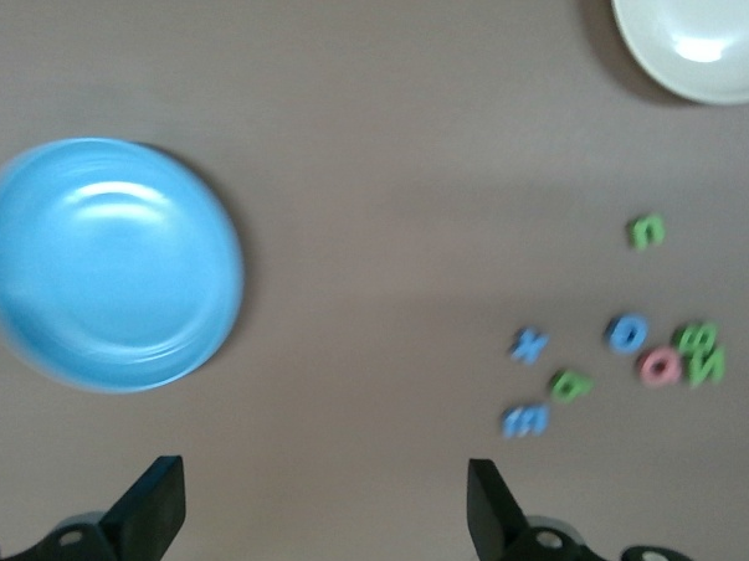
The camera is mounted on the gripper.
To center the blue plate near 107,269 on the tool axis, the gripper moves 19 centimeters to the left and 7 centimeters up.
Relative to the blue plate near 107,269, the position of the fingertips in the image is lower.
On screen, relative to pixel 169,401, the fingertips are lower.
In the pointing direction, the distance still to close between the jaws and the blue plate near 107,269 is 23 centimeters.
